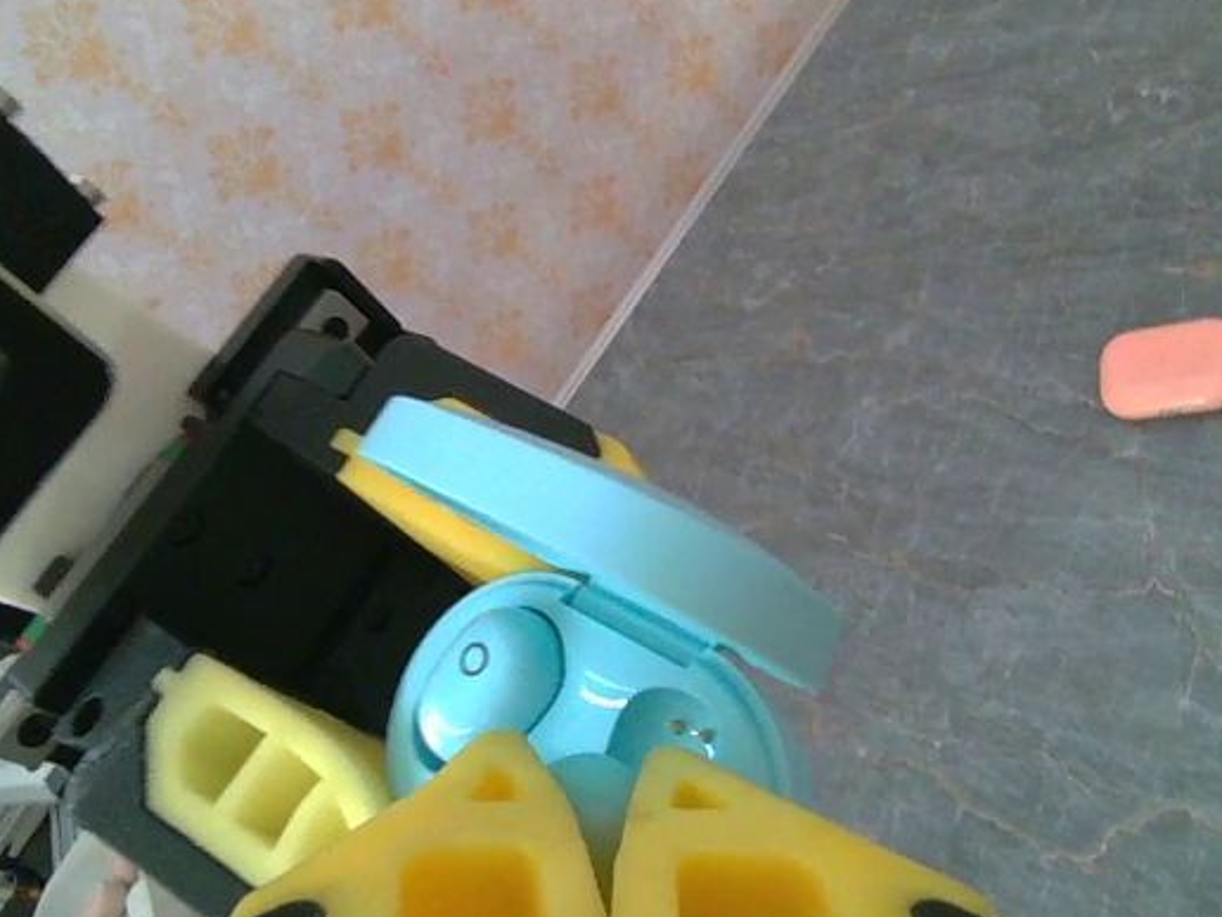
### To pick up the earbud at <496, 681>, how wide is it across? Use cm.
Roughly 1.4 cm.

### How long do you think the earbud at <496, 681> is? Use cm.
Around 2.2 cm long.

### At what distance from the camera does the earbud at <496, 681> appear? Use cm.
About 11.2 cm.

